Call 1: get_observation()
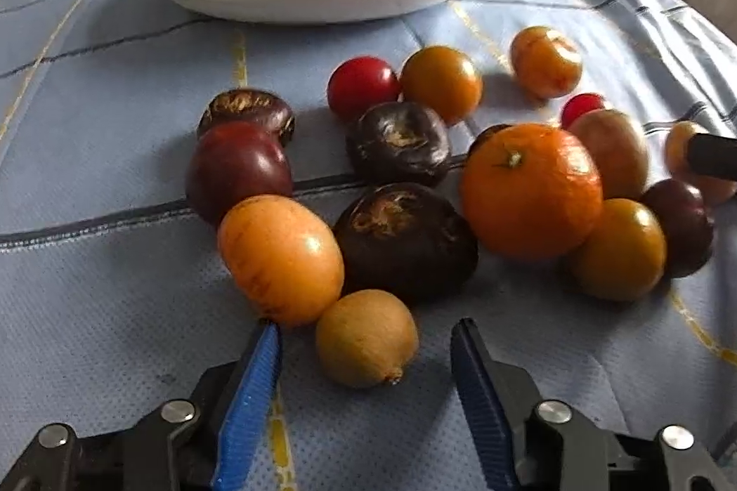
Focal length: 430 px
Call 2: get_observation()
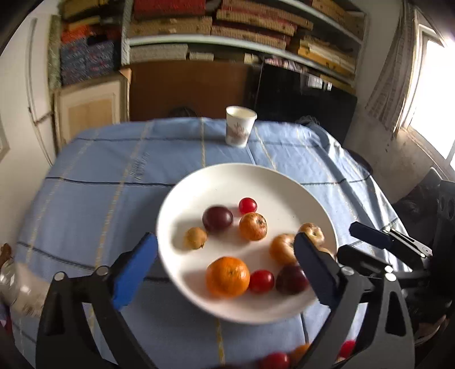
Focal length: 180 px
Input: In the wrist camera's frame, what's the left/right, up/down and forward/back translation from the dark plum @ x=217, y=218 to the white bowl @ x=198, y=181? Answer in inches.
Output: Left by 1.2 in, up by 1.9 in, forward by 2.2 in.
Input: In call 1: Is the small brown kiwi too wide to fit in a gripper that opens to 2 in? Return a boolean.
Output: False
